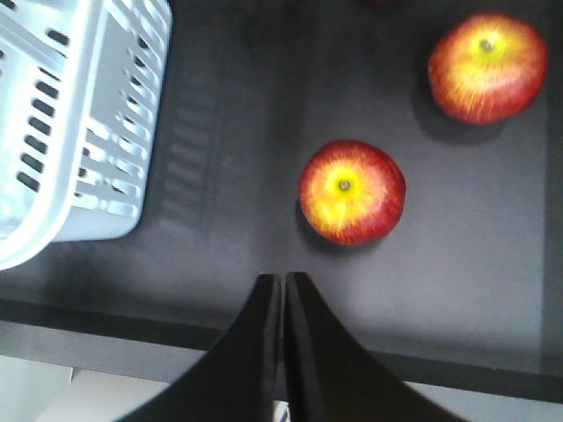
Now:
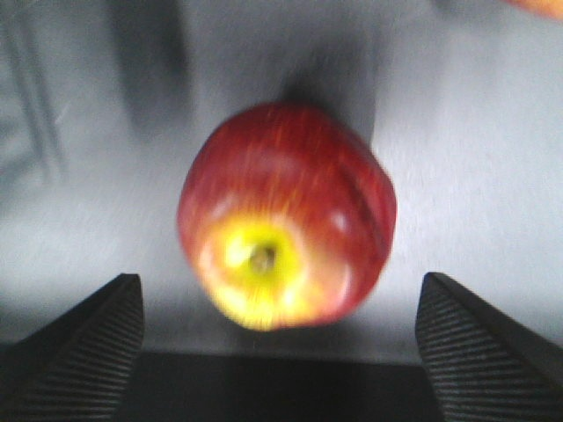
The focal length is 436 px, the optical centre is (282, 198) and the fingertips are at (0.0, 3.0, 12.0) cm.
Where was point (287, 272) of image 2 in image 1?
[354, 192]
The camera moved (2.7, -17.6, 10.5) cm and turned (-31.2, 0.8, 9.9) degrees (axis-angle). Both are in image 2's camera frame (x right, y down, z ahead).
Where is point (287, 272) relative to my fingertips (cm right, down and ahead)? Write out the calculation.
Same point in image 1: (354, 192)
Lens distortion: small
With the camera's turn undone = (354, 192) rotated by (31.2, -0.8, -9.9) degrees = (335, -88)
Parallax in y = -88 − 272 = -360 px
Pixels from centre = -88 − 198 = -286 px
Depth = (focal length × move down − pixels from centre × move ahead) ÷ parallax = (436 × (-17.6) − (-286) × 10.5) ÷ (-360) = (-7673.6 − (-3003)) ÷ (-360) = -4670.6 ÷ (-360) = 13.0 cm
Right of the camera = (x − centre x) × depth ÷ focal length = (287 − 282) × 13.0 ÷ 436 = 0.1 cm
Down from the camera = (y − centre y) × depth ÷ focal length = (272 − 198) × 13.0 ÷ 436 = 2.2 cm
From the fingertips = (right, down, depth) − fingertips = (0.1, 2.2, 13.0) − (0.0, 3.0, 12.0) = (0.1, -0.8, 1.0) cm
Between the fingers? maybe
